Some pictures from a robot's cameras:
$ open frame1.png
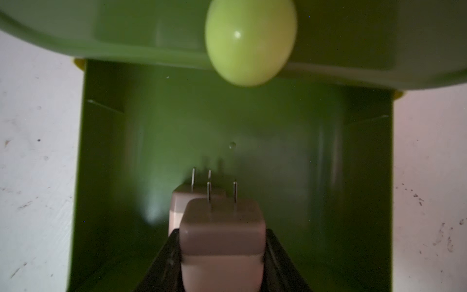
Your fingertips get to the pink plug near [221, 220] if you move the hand 0.2 centimeters to the left, 2.6 centimeters up and 0.9 centimeters back.
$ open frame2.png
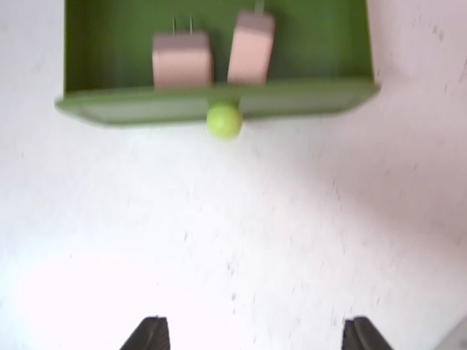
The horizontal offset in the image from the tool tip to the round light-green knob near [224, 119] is 2.6 centimeters to the left.
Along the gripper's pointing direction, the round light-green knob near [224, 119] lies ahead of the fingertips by 12.9 centimeters.
